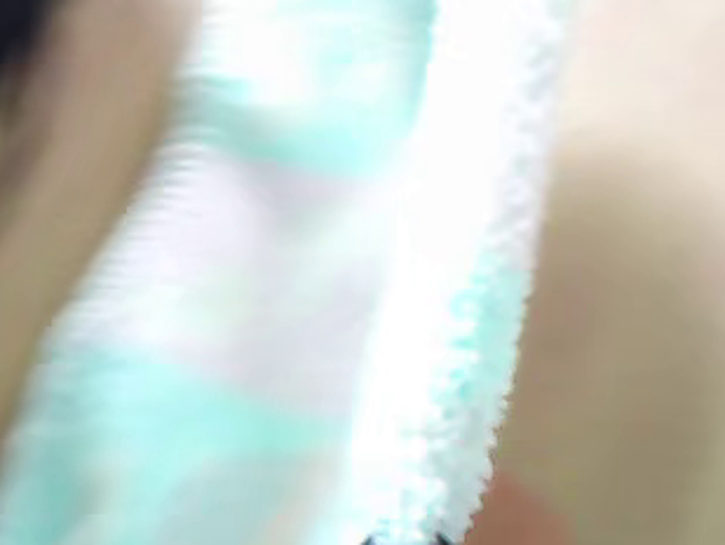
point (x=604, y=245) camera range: 29.5 cm
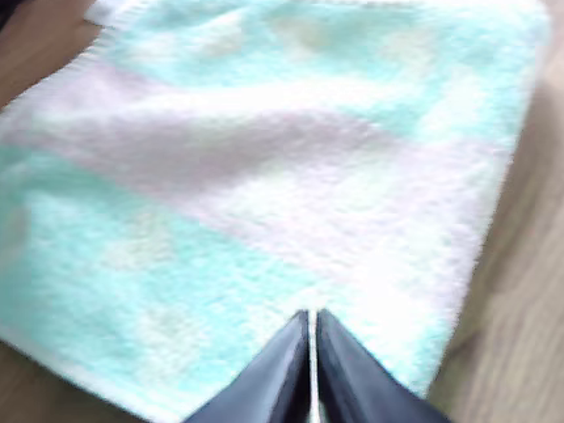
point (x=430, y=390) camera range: 21.1 cm
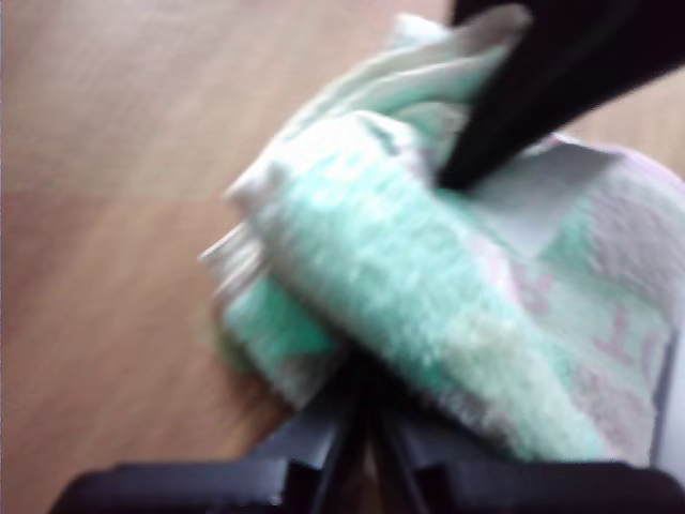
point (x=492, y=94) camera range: 12.4 cm
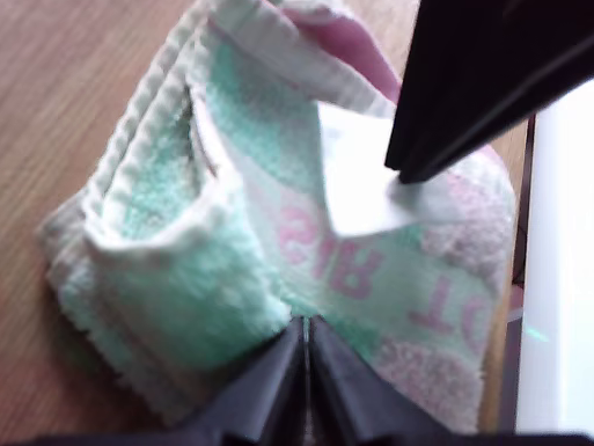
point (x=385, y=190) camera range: 14.0 cm
